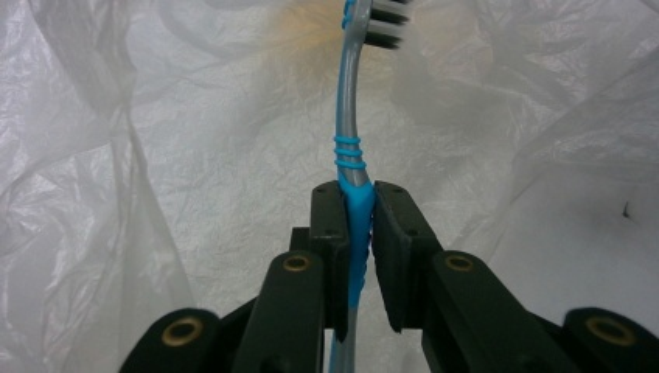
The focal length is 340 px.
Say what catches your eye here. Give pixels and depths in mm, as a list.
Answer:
- toothbrush (352, 146): 88 mm

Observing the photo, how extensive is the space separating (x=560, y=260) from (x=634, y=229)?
0.156 feet

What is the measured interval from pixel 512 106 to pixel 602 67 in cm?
7.0

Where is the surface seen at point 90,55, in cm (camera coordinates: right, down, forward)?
(-17.1, -9.4, 23.9)

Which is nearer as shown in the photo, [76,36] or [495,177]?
[495,177]

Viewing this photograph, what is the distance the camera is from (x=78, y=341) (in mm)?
169

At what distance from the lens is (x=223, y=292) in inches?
6.84

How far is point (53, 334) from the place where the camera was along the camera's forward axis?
170 mm

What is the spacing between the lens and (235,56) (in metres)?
0.231

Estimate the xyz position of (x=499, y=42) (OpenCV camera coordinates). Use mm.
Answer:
(113, -96, 222)

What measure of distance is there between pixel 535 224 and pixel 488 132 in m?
0.059

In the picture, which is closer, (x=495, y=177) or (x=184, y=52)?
(x=495, y=177)

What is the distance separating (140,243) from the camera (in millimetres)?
184

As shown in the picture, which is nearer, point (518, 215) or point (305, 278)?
point (305, 278)

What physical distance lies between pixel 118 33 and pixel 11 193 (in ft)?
0.428

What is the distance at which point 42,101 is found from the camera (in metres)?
0.226

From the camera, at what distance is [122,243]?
185mm

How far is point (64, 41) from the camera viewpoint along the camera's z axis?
246 millimetres
